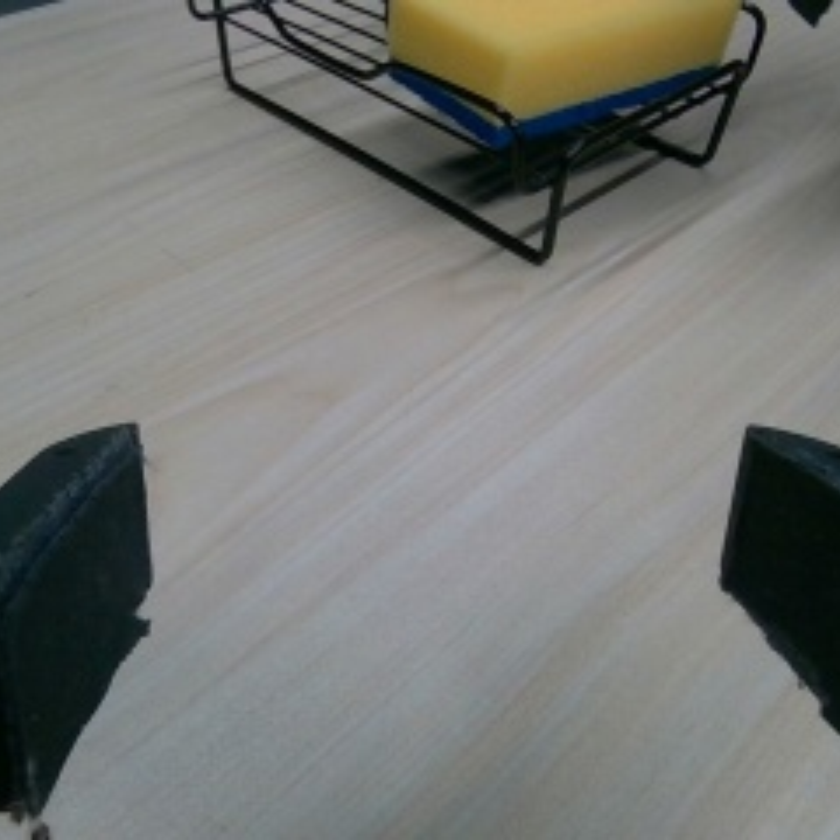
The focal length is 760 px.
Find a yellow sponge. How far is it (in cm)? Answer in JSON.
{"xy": [544, 54], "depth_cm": 24.5}
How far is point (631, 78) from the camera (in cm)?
27.1
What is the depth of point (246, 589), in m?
0.184
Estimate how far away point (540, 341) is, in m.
0.243
